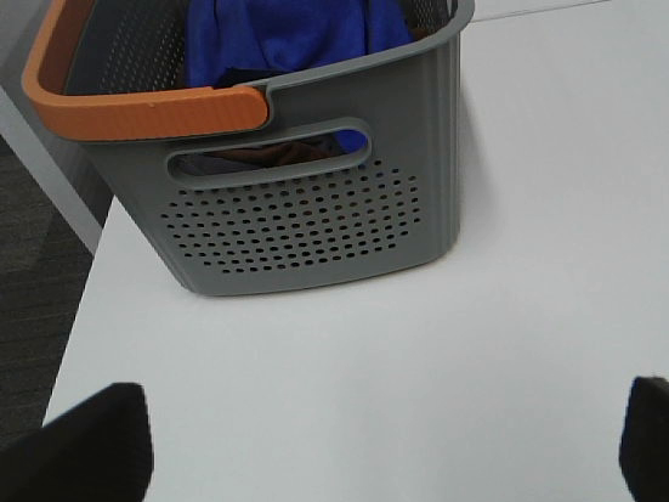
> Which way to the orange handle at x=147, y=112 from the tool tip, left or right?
left
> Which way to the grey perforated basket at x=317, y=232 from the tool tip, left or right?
left
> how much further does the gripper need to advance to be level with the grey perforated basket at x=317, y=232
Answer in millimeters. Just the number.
288
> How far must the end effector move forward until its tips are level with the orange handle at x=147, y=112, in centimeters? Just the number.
22.2
